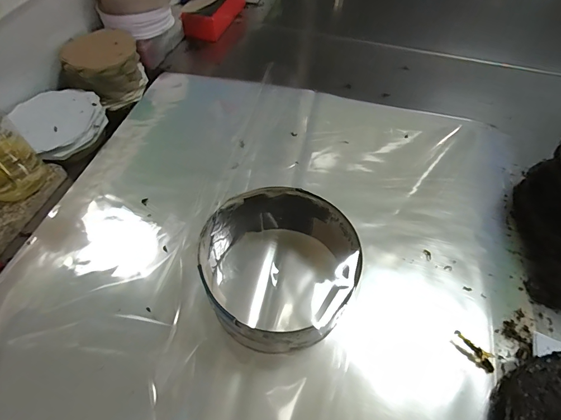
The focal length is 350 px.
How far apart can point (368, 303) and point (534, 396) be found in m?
0.197

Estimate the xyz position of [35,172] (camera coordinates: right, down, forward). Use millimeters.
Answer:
(-394, -61, 563)

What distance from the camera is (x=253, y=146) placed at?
2.146 feet

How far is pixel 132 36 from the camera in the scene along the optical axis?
720 millimetres

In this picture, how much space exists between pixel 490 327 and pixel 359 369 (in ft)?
0.619

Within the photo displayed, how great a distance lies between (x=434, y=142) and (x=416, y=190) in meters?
0.103

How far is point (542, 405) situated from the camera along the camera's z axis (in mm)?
369

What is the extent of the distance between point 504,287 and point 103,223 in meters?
0.591

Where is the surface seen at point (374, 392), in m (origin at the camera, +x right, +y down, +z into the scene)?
(0.111, 0.216, 0.414)

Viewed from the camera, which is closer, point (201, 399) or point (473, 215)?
point (201, 399)

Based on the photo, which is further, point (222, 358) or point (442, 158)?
point (442, 158)

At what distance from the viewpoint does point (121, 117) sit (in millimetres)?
673

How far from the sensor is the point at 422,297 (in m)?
0.484

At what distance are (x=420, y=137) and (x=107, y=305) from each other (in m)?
0.586

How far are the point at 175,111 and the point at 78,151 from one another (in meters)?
0.245

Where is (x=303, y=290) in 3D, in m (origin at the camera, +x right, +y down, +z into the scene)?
(0.032, 0.112, 0.490)

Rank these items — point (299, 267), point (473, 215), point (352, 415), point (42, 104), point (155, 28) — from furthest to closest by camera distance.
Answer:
point (155, 28), point (42, 104), point (473, 215), point (299, 267), point (352, 415)

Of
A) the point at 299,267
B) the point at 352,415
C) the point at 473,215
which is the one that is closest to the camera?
the point at 352,415

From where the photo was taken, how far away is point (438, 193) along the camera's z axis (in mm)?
601

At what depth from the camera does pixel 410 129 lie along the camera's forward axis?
2.158 feet

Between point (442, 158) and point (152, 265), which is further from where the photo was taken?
point (442, 158)

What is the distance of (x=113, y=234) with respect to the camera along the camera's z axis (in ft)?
1.704

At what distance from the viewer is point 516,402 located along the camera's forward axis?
14.87 inches
